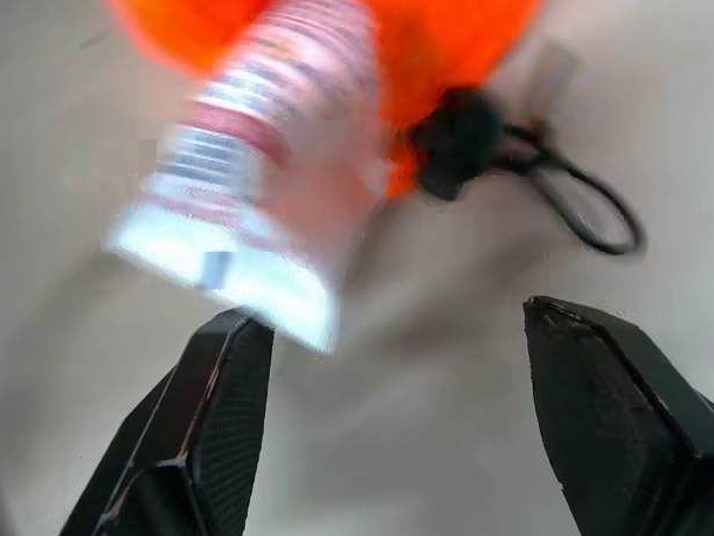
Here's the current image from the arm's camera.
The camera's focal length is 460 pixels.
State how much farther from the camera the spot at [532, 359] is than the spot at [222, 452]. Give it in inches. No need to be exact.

1in, approximately.

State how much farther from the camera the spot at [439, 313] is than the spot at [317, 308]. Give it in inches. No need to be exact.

1in, approximately.

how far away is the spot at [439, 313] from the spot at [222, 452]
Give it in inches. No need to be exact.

roughly 2in

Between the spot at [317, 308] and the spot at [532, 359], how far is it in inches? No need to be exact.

The distance is about 2in.

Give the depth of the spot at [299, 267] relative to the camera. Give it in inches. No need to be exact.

Somewhere near 3in.

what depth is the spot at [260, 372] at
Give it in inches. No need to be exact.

The spot at [260, 372] sits about 3in away.

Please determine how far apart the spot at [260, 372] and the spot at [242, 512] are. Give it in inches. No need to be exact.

It's about 1in.

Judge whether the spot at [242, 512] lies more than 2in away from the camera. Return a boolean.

True

